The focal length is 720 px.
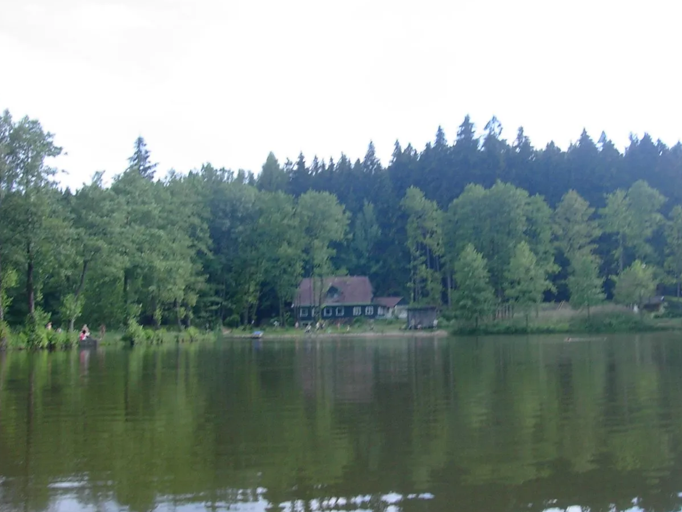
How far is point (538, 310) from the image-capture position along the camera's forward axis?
64.3 m

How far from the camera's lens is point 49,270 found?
46242 millimetres

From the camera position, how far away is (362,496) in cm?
844

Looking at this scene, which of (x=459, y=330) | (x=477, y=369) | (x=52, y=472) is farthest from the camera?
(x=459, y=330)

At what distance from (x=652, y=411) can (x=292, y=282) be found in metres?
62.9

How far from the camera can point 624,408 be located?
14.8m

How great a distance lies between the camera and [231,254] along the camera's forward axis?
7697 centimetres

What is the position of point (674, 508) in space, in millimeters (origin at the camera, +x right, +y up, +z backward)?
(3661, -2777, -7859)

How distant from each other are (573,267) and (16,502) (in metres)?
62.5

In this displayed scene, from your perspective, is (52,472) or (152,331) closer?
(52,472)

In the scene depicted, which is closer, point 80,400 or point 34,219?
point 80,400

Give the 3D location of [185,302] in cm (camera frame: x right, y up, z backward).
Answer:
(-1435, -424, -6636)

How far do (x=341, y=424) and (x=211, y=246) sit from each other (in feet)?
210

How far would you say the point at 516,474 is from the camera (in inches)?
363

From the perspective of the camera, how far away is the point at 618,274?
75.0 m

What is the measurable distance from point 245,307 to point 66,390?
185 ft

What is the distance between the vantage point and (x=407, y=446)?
11.1m

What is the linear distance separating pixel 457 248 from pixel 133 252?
35689 millimetres

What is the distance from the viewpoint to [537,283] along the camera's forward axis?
204 ft

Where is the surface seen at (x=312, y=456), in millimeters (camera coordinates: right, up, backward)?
(-418, -2914, -10426)

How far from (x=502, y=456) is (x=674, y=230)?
70.1m

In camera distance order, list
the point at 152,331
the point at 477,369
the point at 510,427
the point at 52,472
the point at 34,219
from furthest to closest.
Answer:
the point at 152,331
the point at 34,219
the point at 477,369
the point at 510,427
the point at 52,472

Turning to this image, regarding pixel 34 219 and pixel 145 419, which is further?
pixel 34 219
